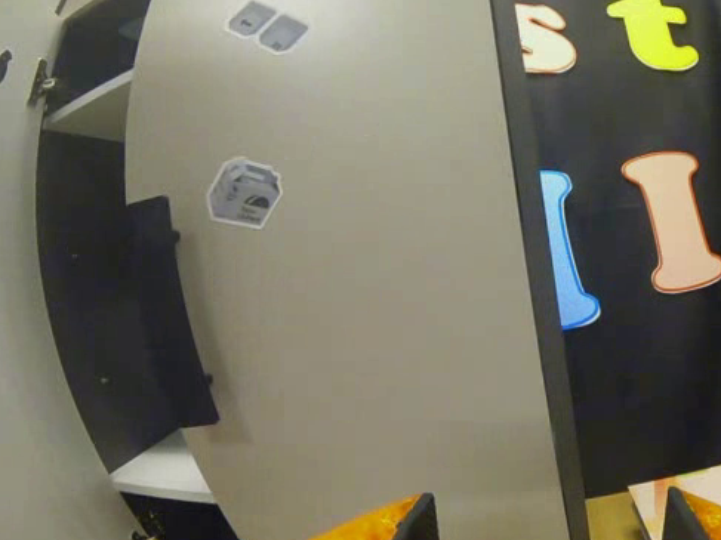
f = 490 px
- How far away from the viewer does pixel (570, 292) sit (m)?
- It's 0.722m away.
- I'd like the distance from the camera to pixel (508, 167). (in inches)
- 10.9in from the camera.
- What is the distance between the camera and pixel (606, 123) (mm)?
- About 792mm from the camera.
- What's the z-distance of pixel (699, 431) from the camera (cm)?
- Depth: 70.0cm.
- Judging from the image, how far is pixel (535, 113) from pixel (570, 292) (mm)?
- That's roughly 403mm.
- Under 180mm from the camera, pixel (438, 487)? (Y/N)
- N
